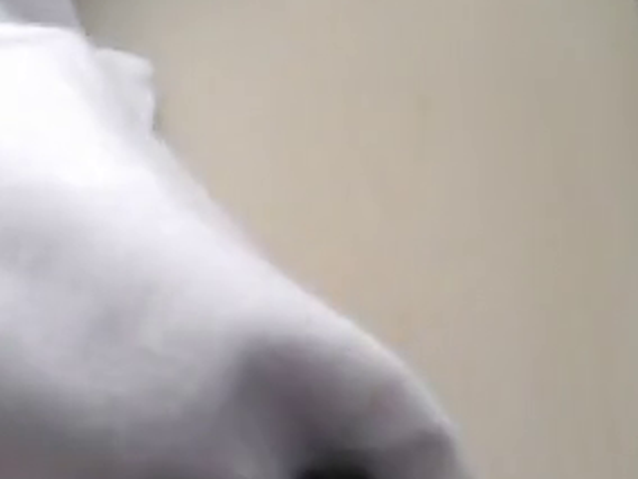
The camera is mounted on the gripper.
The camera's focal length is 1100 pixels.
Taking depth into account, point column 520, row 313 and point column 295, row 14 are 8.4cm apart.
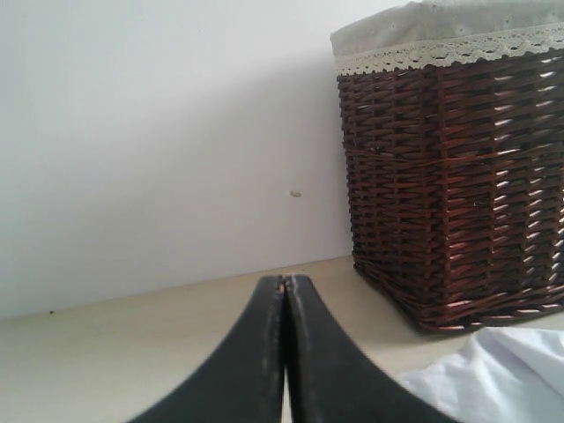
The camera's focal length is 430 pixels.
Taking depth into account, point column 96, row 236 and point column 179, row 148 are 18.3cm apart.
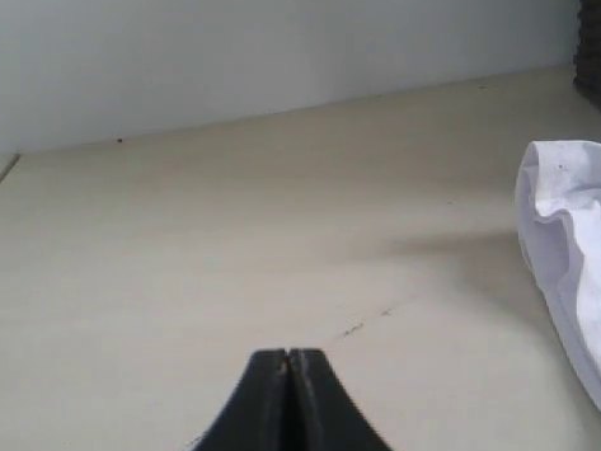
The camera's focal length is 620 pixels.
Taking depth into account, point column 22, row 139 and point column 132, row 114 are 12.8cm apart.
